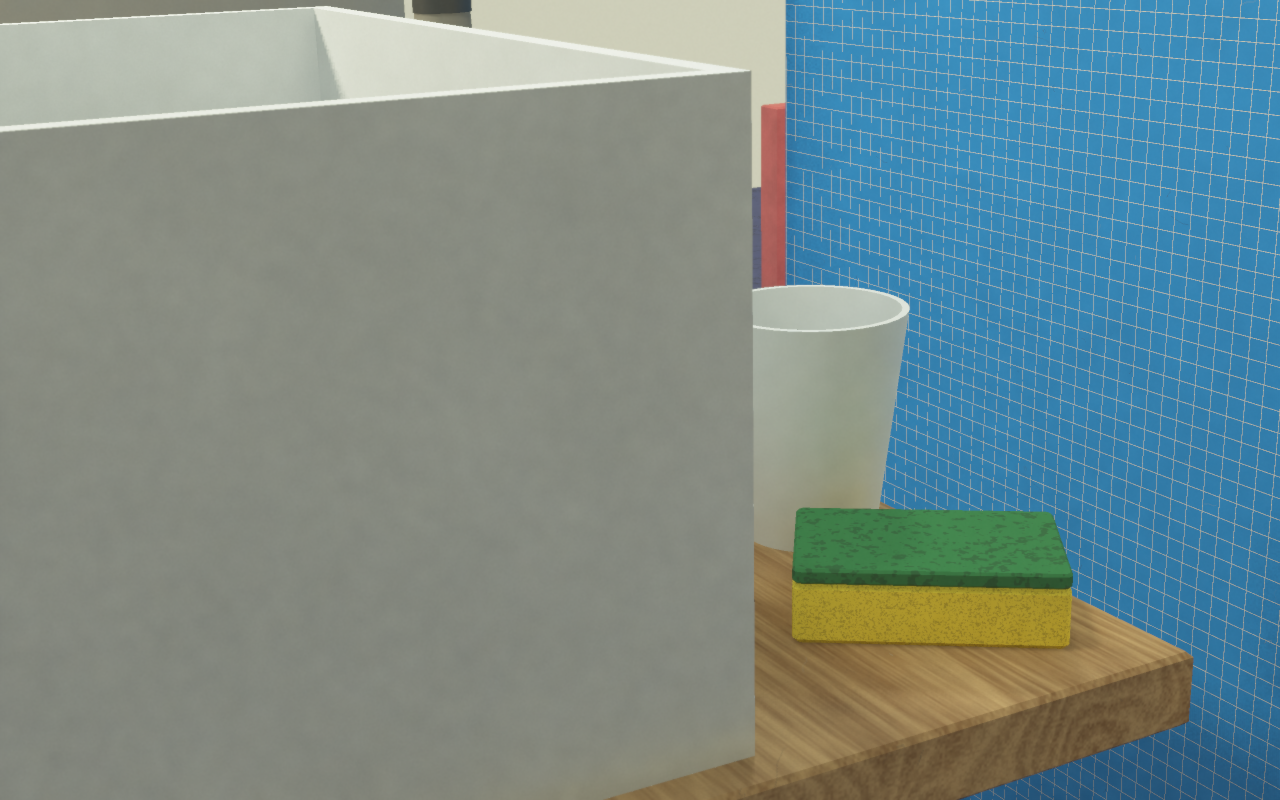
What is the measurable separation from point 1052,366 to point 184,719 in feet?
2.786

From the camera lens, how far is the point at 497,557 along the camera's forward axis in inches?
19.10

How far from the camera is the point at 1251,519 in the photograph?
3.434 feet

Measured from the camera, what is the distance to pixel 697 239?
19.30 inches

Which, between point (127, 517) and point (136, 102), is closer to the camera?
point (127, 517)

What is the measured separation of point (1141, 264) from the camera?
43.10 inches

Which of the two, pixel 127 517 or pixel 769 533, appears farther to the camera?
pixel 769 533

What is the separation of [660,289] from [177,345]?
139mm

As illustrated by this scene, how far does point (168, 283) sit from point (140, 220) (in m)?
0.017

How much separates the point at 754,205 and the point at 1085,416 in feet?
15.136

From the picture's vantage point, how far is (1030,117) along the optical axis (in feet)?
3.824

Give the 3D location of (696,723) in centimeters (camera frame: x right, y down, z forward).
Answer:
(1.8, 10.3, 53.4)

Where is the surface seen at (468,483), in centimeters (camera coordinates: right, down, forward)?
(-4.8, 2.4, 47.5)

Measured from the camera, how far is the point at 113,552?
43.2 cm

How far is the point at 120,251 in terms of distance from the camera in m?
0.414

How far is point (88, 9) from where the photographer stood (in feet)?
3.695

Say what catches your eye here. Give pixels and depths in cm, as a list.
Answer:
- sponge [930,578]: 61.4 cm

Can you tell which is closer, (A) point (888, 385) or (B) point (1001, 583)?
(B) point (1001, 583)
